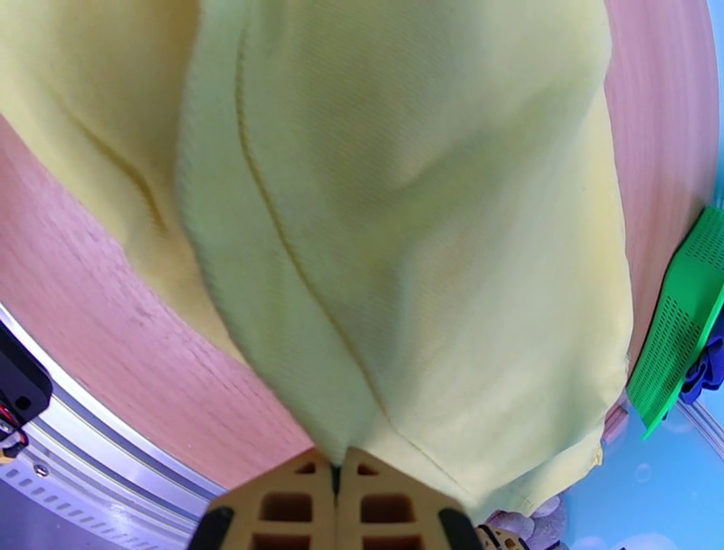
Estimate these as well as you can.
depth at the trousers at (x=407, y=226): 6 inches.
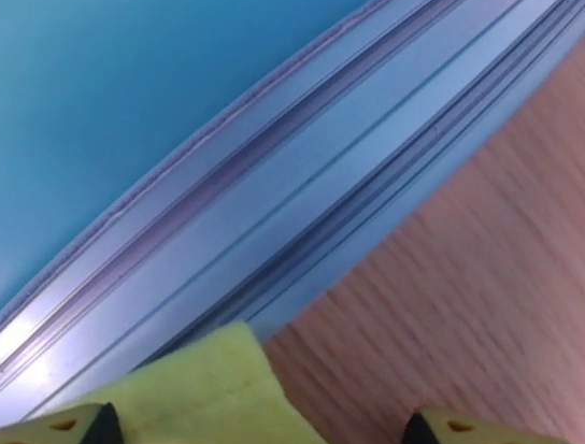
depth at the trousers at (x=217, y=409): 4 inches.
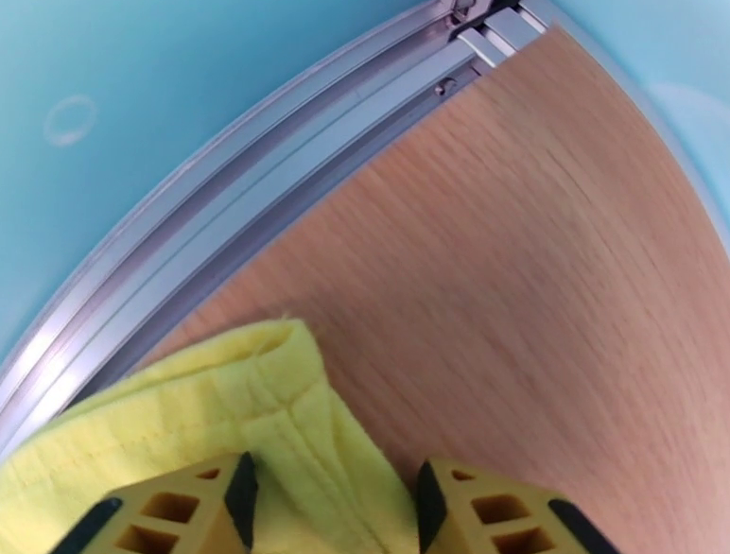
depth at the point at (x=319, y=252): 4 inches.
